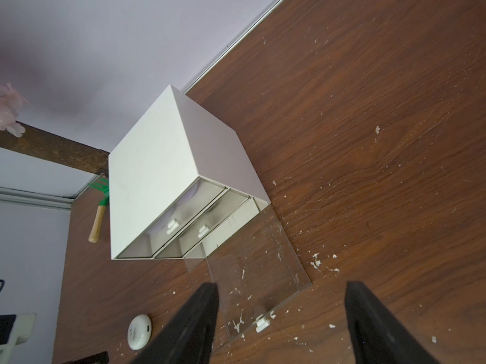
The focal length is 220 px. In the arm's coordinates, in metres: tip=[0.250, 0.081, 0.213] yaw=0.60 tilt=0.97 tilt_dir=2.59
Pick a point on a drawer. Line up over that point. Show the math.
Drawer: pixel (201, 228)
Spot straight below the gripper: (361, 278)
Error right in the picture ≈ -0.186 m
Error up in the picture ≈ 0.056 m
Picture right, in the arm's axes = (cos(yaw), sin(yaw)) = (cos(0.60), sin(0.60)) = (0.825, 0.565)
Picture up, in the arm's axes = (-sin(yaw), cos(yaw)) = (-0.565, 0.825)
Move = error right × picture right + error up × picture up = -0.186 × (0.825, 0.565) + 0.056 × (-0.565, 0.825) = (-0.185, -0.059) m
New position = tip + move = (0.250, 0.081) + (-0.185, -0.059) = (0.065, 0.022) m
Length of the move = √((-0.185)² + (-0.059)²) = 0.194 m
Lined up already (within 0.02 m)? 0.194 ≥ 0.02, so no
